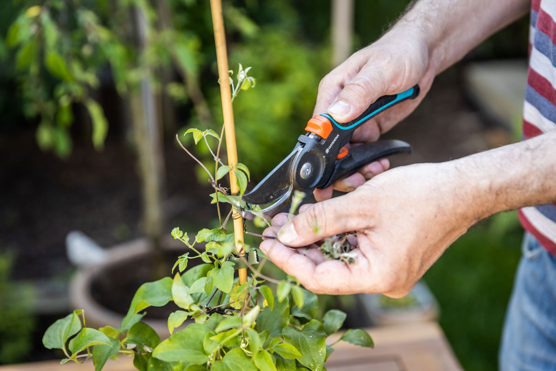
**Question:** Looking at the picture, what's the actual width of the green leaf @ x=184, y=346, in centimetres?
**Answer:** Close to 3.0 centimetres.

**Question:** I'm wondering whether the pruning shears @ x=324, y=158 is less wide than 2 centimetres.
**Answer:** No.

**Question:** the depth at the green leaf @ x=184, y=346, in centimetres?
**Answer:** Roughly 64.0 centimetres.

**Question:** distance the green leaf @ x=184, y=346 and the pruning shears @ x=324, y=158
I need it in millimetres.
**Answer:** I'd say 238 millimetres.

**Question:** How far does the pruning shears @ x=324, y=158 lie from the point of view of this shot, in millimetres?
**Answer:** Its depth is about 757 millimetres.

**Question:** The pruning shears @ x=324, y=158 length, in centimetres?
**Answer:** Approximately 20.8 centimetres.

